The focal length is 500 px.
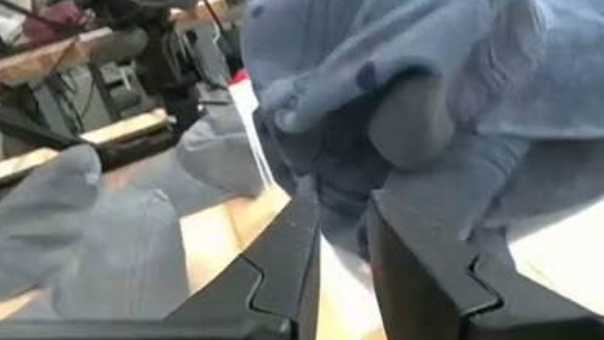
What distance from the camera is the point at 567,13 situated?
0.727ft

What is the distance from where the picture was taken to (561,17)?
0.217 metres

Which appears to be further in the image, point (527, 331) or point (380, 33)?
point (380, 33)

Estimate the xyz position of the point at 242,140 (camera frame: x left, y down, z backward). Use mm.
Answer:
(75, -38, -630)

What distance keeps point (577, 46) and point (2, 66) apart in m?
1.824

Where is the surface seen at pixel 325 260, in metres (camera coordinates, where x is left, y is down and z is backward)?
(-0.011, 0.044, -0.251)

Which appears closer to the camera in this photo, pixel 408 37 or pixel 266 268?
pixel 266 268

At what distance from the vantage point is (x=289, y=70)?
244mm

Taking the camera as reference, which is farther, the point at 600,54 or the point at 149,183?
the point at 149,183

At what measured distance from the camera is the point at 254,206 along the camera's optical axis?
0.586 metres

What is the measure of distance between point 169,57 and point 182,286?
29.0 cm

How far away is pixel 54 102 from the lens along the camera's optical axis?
1824 mm

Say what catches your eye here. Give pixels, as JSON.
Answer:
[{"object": "table", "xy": [232, 246]}]

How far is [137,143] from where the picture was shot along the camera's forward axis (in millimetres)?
767

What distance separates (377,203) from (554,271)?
0.371 metres

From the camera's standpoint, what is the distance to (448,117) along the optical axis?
168mm

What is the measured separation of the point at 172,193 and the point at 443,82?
520 mm

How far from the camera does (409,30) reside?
150 millimetres
